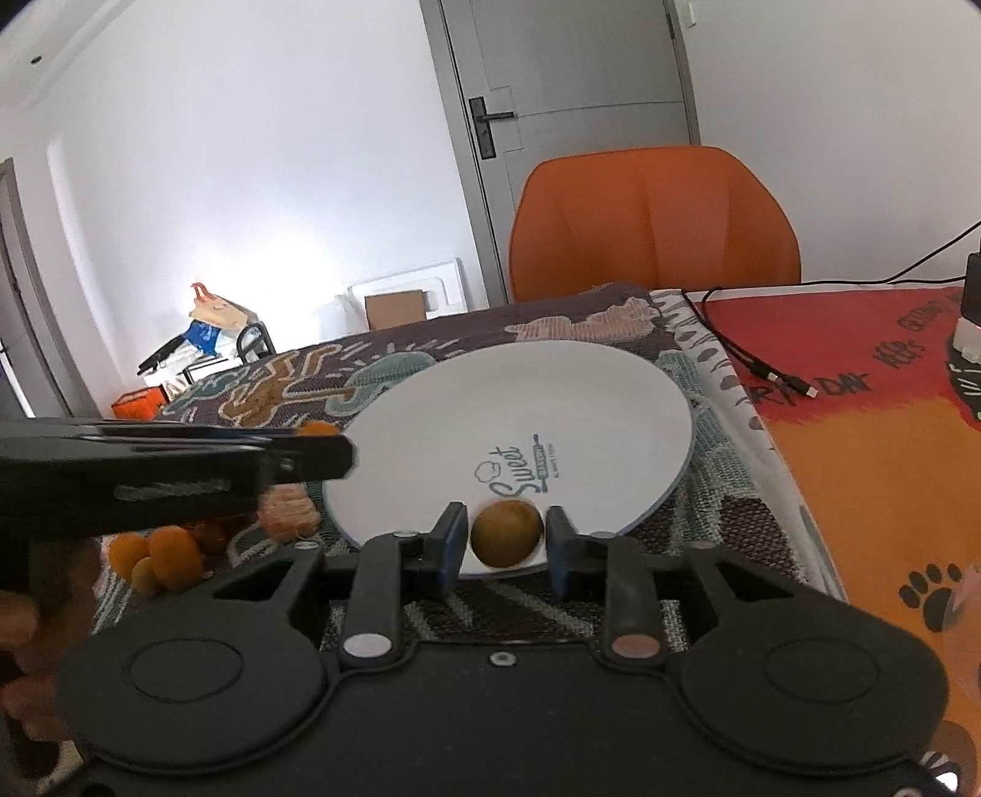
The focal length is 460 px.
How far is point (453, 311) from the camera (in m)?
1.753
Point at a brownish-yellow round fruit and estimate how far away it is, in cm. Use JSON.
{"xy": [506, 532], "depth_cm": 12.0}
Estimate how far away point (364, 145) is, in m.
1.454
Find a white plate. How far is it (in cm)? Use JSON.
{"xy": [584, 427], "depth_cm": 28.4}
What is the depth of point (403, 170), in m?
1.504
